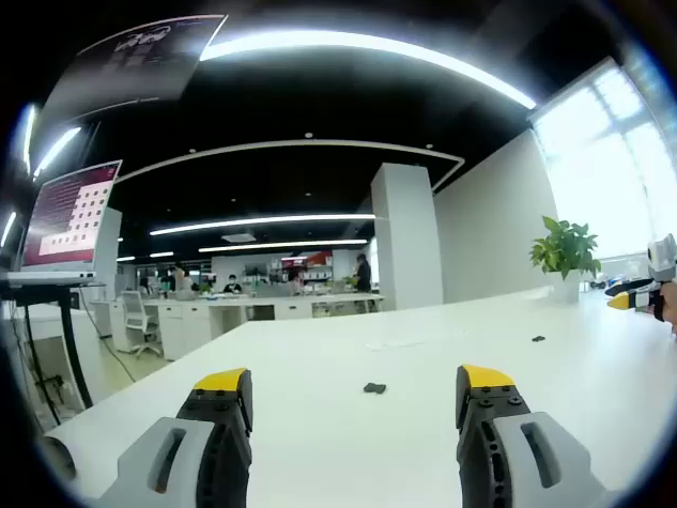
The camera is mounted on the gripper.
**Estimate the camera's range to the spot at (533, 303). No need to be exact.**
68 cm

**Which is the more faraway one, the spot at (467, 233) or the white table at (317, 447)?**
the spot at (467, 233)

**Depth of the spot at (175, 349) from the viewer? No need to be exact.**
194 cm

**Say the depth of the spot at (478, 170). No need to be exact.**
255 cm

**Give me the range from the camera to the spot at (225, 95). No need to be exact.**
155 cm

